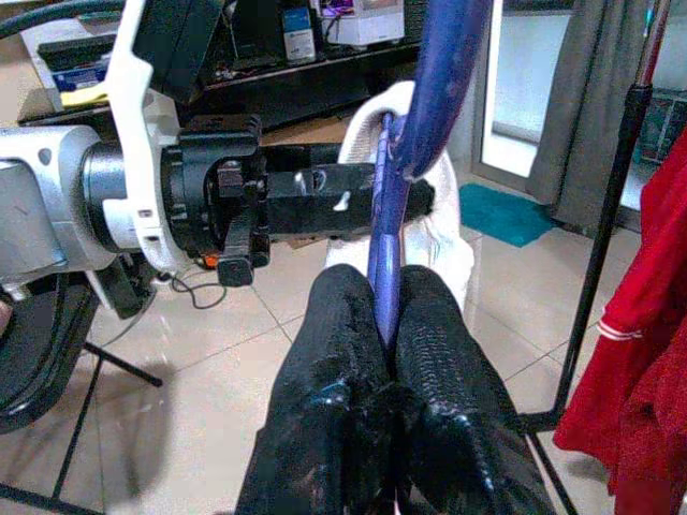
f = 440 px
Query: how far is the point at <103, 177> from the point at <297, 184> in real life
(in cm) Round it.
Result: around 7 cm
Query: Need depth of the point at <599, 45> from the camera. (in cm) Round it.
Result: around 116 cm
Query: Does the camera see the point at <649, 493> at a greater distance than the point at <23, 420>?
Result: no
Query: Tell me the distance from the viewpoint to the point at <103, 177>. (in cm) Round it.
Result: around 16 cm
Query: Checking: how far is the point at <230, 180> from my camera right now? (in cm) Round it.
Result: around 16 cm
